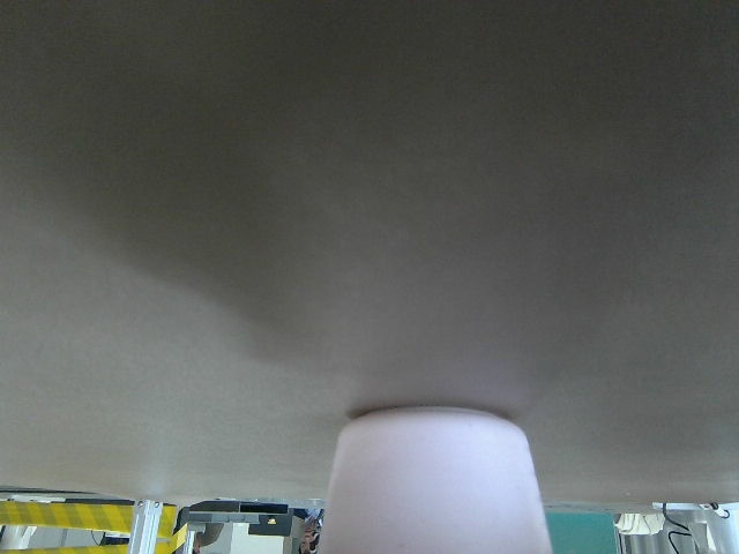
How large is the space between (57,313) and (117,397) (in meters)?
0.07

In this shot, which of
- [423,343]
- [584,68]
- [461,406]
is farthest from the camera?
[461,406]

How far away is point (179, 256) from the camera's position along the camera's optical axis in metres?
0.07

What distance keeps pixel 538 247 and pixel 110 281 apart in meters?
0.06

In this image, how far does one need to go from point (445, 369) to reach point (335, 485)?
0.216 feet

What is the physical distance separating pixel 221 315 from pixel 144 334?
2.0 centimetres

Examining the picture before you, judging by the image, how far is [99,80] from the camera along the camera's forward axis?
42 millimetres

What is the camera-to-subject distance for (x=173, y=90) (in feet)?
0.14

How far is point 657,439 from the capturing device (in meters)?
0.19

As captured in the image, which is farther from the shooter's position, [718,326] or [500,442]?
[500,442]

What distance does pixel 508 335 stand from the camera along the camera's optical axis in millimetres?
92

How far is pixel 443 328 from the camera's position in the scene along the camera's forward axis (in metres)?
0.09

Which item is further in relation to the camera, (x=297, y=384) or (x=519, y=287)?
(x=297, y=384)

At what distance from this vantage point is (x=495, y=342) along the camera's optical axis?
9.6 centimetres

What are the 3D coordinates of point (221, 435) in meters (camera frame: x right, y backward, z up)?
(-0.059, -0.213, -0.062)

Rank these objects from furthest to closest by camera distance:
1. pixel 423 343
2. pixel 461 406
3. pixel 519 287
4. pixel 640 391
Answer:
1. pixel 461 406
2. pixel 640 391
3. pixel 423 343
4. pixel 519 287

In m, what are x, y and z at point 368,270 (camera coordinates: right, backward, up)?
(0.000, -0.070, 0.001)

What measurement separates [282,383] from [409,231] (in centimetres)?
8.0

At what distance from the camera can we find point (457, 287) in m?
0.07

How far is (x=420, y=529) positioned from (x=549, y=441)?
84 mm

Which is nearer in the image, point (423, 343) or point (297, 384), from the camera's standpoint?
point (423, 343)

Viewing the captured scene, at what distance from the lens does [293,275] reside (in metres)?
0.07

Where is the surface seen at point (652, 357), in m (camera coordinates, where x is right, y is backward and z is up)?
(0.054, -0.102, -0.015)
